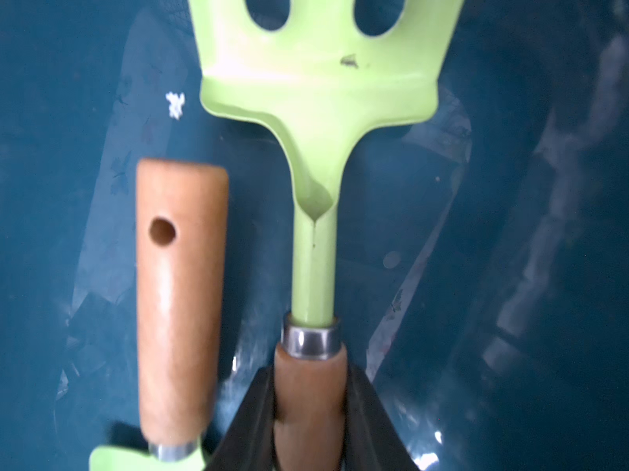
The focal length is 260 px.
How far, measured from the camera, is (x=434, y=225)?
0.304 ft

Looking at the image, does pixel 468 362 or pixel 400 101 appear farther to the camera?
pixel 468 362

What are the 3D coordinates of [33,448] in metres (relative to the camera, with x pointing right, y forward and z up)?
(-0.114, 0.102, -0.080)

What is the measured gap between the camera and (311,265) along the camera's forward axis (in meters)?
0.072

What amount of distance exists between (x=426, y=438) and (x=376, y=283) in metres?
0.060

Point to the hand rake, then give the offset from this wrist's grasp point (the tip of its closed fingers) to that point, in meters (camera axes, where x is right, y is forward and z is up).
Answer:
(317,101), offset (0.005, -0.019, 0.086)

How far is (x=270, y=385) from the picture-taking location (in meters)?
0.079

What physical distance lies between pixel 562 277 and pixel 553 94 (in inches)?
2.24

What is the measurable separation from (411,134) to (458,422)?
0.331 ft

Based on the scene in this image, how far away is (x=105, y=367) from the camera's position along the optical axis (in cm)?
9.8

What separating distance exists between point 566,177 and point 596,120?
1.7 cm

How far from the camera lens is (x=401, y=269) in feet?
0.311

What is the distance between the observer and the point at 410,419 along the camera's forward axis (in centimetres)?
10.2

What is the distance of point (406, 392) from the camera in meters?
0.101

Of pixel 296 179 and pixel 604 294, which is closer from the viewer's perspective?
pixel 296 179

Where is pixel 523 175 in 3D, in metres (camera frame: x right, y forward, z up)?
(0.069, 0.090, 0.018)

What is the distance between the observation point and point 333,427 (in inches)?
2.89

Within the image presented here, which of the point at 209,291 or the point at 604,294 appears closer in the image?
the point at 209,291
